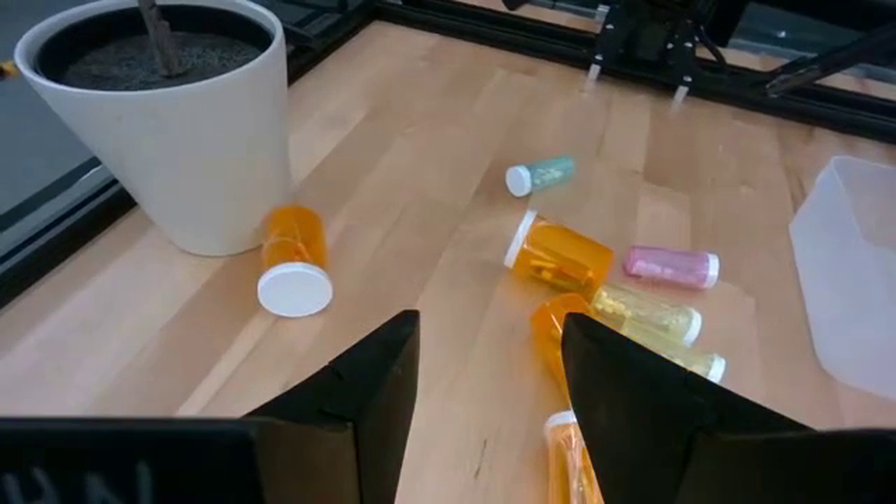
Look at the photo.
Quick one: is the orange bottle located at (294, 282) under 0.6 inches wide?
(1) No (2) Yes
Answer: 1
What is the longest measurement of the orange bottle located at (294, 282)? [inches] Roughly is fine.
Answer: 3 inches.
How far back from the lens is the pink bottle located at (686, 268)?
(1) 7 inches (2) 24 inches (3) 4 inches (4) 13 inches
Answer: 4
